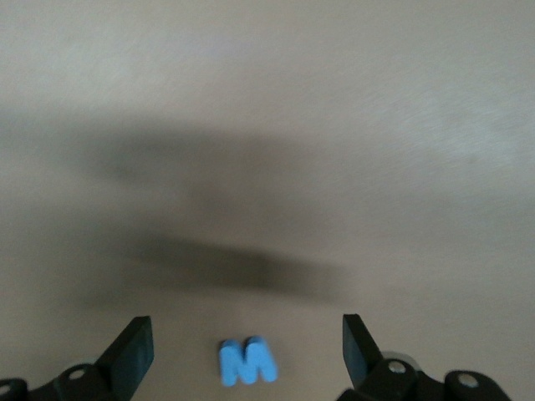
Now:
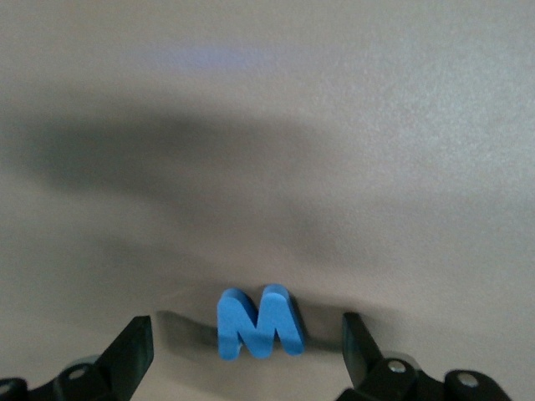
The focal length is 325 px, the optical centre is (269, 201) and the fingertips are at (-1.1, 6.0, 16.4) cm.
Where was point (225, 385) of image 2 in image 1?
[224, 399]
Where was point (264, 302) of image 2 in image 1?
[251, 348]
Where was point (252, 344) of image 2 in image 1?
[243, 375]
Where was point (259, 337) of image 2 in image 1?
[248, 370]
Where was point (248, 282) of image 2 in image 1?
[239, 335]
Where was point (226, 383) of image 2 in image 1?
[225, 398]
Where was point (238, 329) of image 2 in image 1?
[234, 366]
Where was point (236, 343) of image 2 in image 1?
[233, 375]
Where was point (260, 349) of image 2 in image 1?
[249, 378]
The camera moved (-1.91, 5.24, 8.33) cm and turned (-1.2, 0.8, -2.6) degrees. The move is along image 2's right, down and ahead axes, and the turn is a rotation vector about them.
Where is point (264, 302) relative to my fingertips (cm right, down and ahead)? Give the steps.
Same point in image 1: (251, 348)
Lens distortion: small
Without the rotation = (251, 348) rotated by (1.2, -0.8, 2.6) degrees = (240, 339)
Disparity in y = 339 - 302 = 37 px
Pixels from centre = 339 - 201 = 138 px
Depth = (focal length × move down - pixels from centre × move ahead) / disparity = (325 × 5.24 - 138 × 8.33) / 37 = (1703 - 1149.54) / 37 = 553.46 / 37 = 15.0 cm
Right of the camera = (x - centre x) × depth / focal length = (264 - 269) × 15.0 / 325 = -0.2 cm
Down from the camera = (y - centre y) × depth / focal length = (302 - 201) × 15.0 / 325 = 4.7 cm
From the fingertips = (right, down, depth) - fingertips = (-0.2, 4.7, 15.0) - (-1.1, 6.0, 16.4) = (0.9, -1.3, -1.4) cm
Would closing now pinch that exact spot? maybe
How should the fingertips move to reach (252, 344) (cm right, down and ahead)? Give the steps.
Same point in image 1: (243, 375)
Lens distortion: small
Without the rotation = (243, 375) rotated by (1.2, -0.8, 2.6) degrees = (231, 365)
Disparity in x = 231 - 252 = -21 px
Pixels from centre = 231 - 269 = -38 px
Depth = (focal length × move right - pixels from centre × move ahead) / disparity = (325 × (-1.91) - (-38) × 8.33) / (-21) = (-620.75 - (-316.54)) / (-21) = -304.21 / (-21) = 14.5 cm
Right of the camera = (x - centre x) × depth / focal length = (252 - 269) × 14.5 / 325 = -0.8 cm
Down from the camera = (y - centre y) × depth / focal length = (344 - 201) × 14.5 / 325 = 6.4 cm
From the fingertips = (right, down, depth) - fingertips = (-0.8, 6.4, 14.5) - (-1.1, 6.0, 16.4) = (0.3, 0.4, -1.9) cm
Would closing now pinch that exact spot? yes
